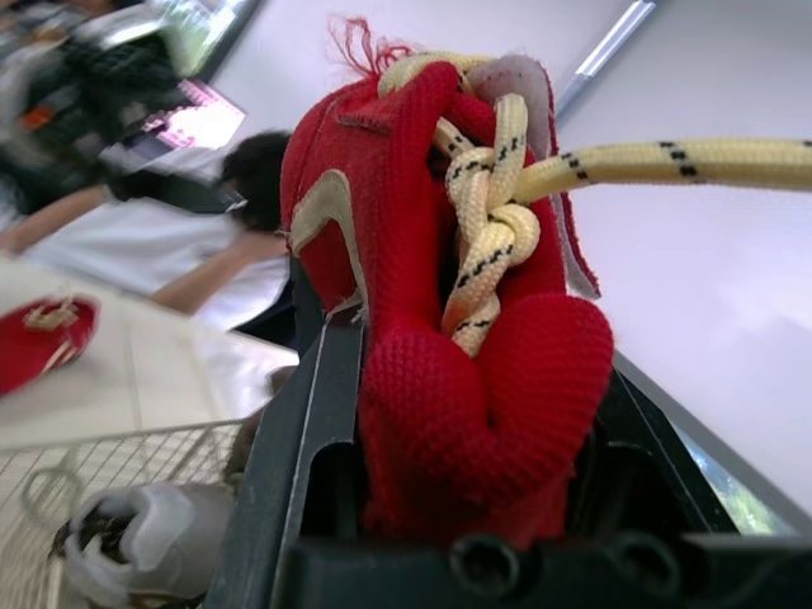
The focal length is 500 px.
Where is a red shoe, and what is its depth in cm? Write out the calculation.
Pixel: (46, 333)
Edges: (25, 304), (56, 366)
Size in the image = sqrt((56 - 25)^2 + (366 - 304)^2) = 69 px
Real size: about 7.0 cm
Depth = focal length * real size / size in the image = 500 * 7.0 / 69 = 50.7 cm
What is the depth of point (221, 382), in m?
0.68
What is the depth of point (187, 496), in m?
0.25
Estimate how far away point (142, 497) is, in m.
0.24
